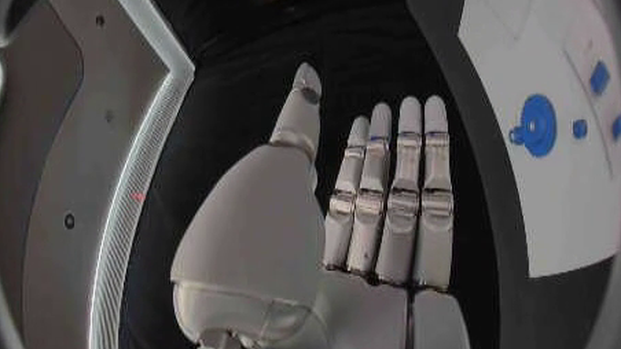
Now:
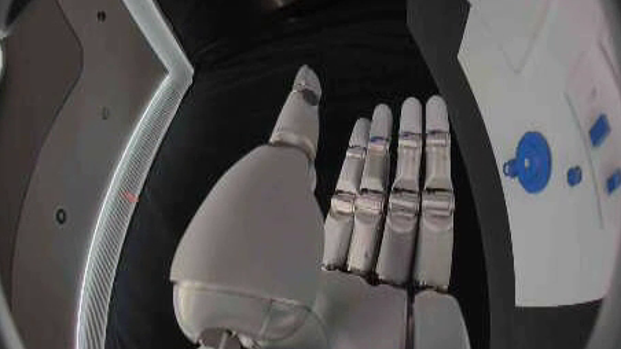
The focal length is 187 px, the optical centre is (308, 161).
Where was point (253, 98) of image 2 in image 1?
[255, 89]
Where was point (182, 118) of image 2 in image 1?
[185, 116]
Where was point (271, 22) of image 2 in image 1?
[270, 13]
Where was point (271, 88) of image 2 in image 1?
[273, 78]
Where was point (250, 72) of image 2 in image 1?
[251, 64]
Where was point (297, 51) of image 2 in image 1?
[297, 41]
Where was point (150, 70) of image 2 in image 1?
[151, 70]
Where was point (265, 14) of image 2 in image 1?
[264, 6]
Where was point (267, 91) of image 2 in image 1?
[269, 81]
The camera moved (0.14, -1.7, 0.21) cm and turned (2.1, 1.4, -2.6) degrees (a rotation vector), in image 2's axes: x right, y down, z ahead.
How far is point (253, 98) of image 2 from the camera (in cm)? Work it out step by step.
Same point in image 1: (255, 89)
Lens distortion: too large to triangulate
Depth by eye: about 108.2 cm
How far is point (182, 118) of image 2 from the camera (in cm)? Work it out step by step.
Same point in image 1: (185, 116)
Lens distortion: too large to triangulate
Depth by eye: about 129.3 cm
